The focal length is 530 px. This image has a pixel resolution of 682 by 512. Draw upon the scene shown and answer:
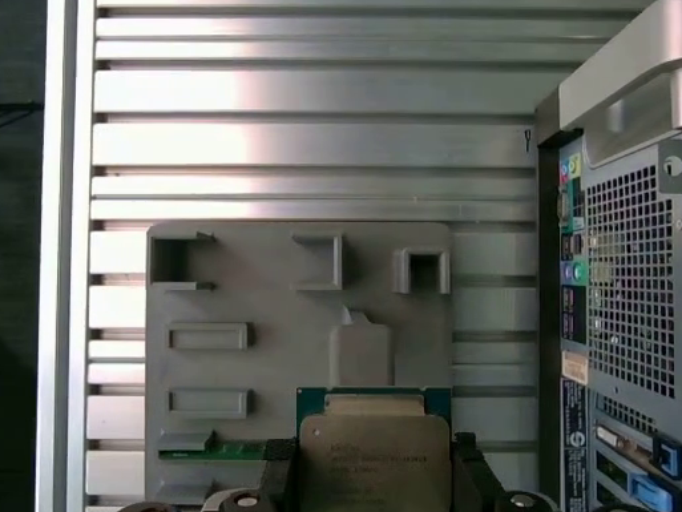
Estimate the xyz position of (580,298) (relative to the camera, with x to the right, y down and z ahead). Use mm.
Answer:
(153, 27, 335)

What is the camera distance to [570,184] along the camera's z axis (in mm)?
349

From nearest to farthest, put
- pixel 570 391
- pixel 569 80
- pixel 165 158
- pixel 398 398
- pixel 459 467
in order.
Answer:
pixel 459 467 < pixel 398 398 < pixel 569 80 < pixel 570 391 < pixel 165 158

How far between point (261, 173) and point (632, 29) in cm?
24.6

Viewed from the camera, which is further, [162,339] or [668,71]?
[162,339]

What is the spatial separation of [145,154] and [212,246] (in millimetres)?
86

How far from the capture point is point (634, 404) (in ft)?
0.89

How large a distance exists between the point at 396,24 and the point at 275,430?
12.14 inches

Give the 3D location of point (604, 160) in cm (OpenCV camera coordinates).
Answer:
(15.4, -5.6, 30.6)

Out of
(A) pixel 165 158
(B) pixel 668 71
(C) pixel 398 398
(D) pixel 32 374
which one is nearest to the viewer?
(C) pixel 398 398

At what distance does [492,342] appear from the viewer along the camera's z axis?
382mm

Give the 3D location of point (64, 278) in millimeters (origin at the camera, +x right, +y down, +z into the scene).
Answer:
(-204, 17, 388)

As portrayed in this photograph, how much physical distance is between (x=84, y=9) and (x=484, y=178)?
0.32 metres

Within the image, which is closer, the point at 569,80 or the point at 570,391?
the point at 569,80

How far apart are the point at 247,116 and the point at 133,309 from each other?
16.4 centimetres

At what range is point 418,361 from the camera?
37.6 centimetres

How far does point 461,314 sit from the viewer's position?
382 mm

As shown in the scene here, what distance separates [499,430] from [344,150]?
231 millimetres

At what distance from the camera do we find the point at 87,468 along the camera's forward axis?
38.1 cm

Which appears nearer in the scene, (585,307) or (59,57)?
(585,307)

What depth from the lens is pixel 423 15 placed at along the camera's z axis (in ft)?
1.28

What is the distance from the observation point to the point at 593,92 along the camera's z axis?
28.6 centimetres

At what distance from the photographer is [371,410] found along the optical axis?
157mm
